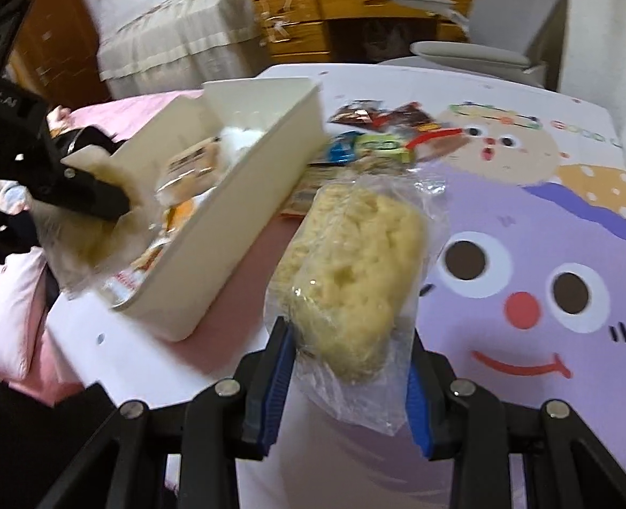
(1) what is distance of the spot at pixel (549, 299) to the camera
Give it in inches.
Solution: The depth is 8.6 in.
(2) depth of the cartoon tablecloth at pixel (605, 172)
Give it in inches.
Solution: Around 10.5 in.
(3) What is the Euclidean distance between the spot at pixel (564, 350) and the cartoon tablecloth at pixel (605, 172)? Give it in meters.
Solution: About 0.246 m, straight-line.
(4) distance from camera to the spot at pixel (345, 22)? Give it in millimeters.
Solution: 1292 mm, roughly.
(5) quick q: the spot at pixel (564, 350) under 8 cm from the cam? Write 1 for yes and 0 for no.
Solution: 0
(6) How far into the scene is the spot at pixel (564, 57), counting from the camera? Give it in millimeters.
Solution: Maybe 395 mm.
